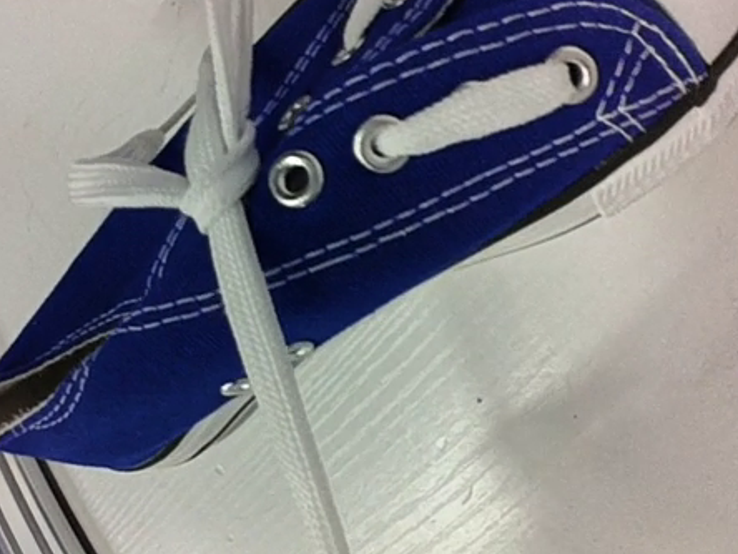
The z-distance from the camera to the spot at pixel (132,173) is 9.5 cm.
Along the camera's viewing axis, the spot at pixel (336,350) is 15.7 cm out.
Comparing the spot at pixel (236,529) and the spot at pixel (160,7), the smaller distance from the camera belongs to the spot at pixel (236,529).
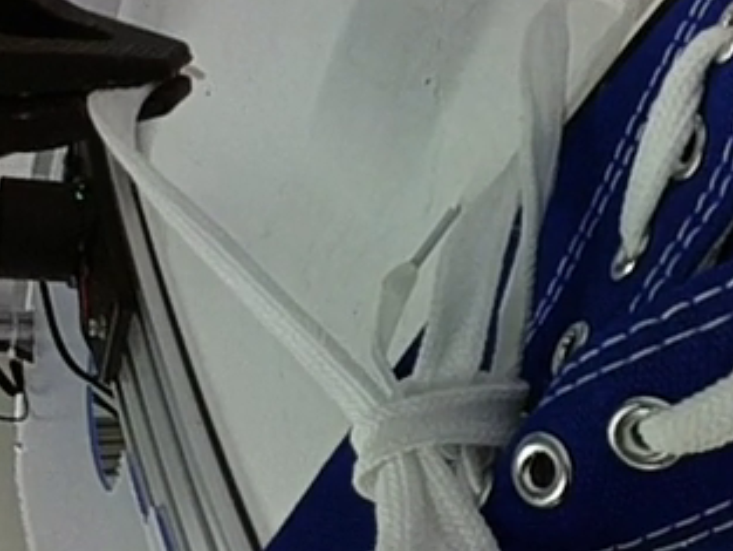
The z-distance from the camera to the spot at pixel (155,341) is 39.2 cm.
Along the camera's viewing axis, the spot at pixel (628,116) is 12.0 cm out.
Comparing the spot at pixel (141,80) and the spot at pixel (663,519), the smaller distance from the camera belongs to the spot at pixel (663,519).
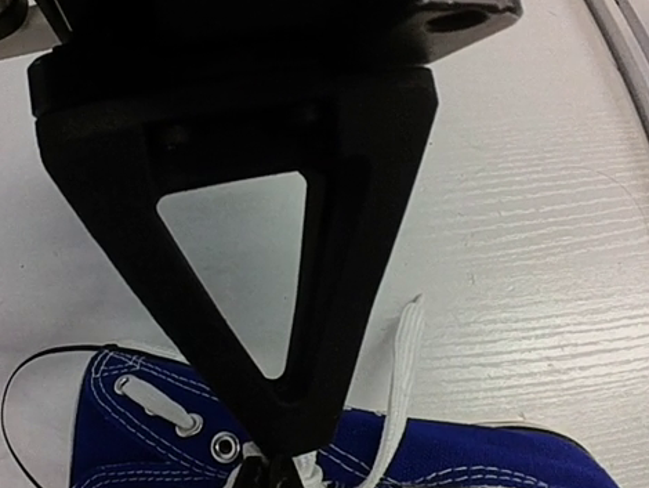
The z-distance from the camera to the spot at pixel (623,126) is 20.8 cm.
Along the camera's viewing axis, the spot at pixel (254,260) is 21.4 cm out.
Comparing the spot at pixel (160,118) and the spot at pixel (644,57), the smaller distance from the camera belongs to the spot at pixel (160,118).
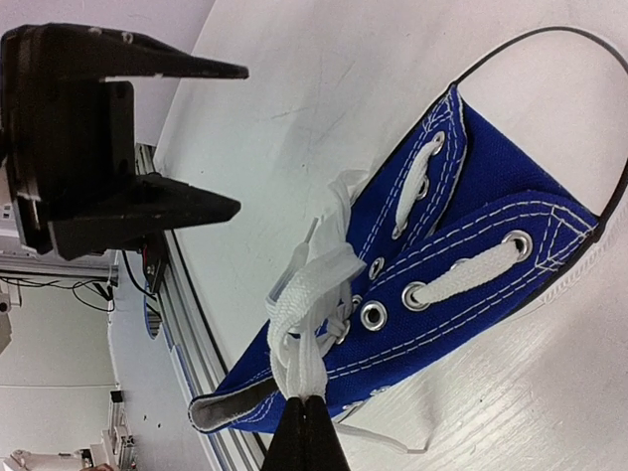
The z-distance from the camera to the spot at pixel (257,319) is 25.9 cm.
Along the camera's viewing axis, the spot at pixel (489,106) is 9.7 cm out.
Comparing the spot at pixel (200,37) and the spot at pixel (363,44), the smaller distance from the camera belongs to the spot at pixel (363,44).
